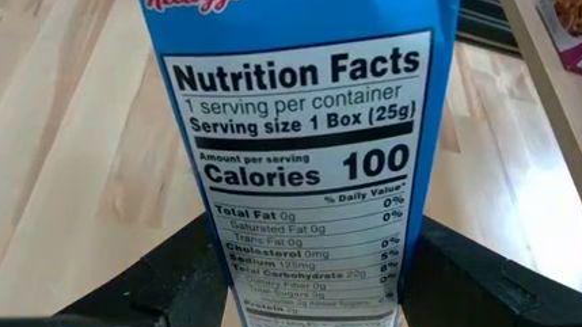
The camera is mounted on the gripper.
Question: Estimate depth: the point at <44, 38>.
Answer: 35.9 centimeters

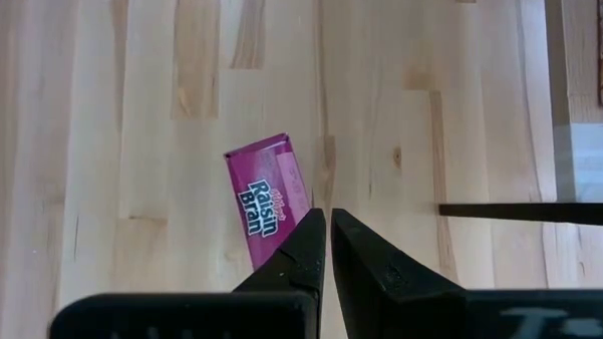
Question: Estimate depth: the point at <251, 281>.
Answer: 6.2 centimeters

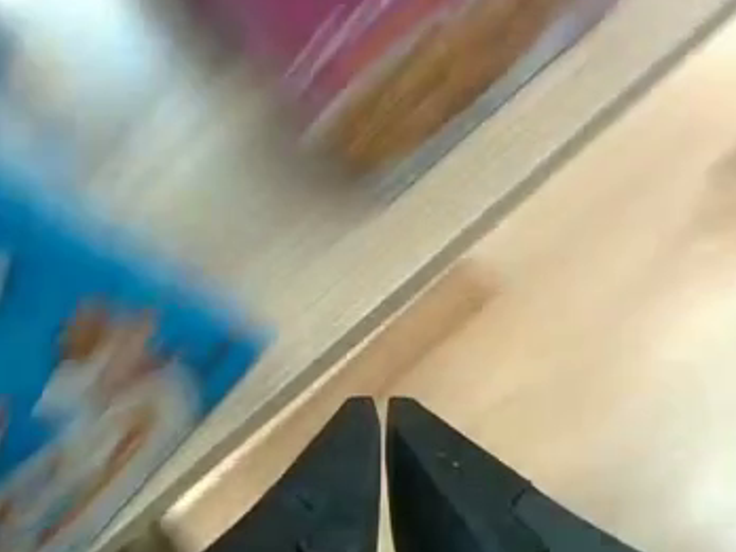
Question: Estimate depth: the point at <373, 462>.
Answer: 8.0 centimeters

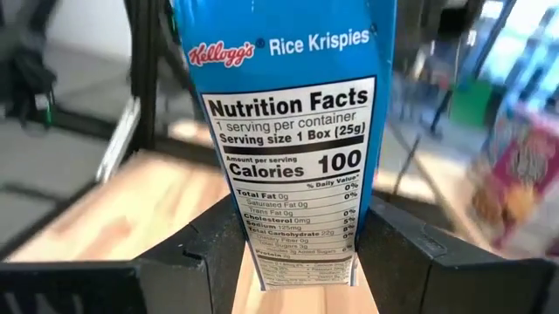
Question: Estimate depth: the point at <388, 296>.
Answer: 7.7 centimeters

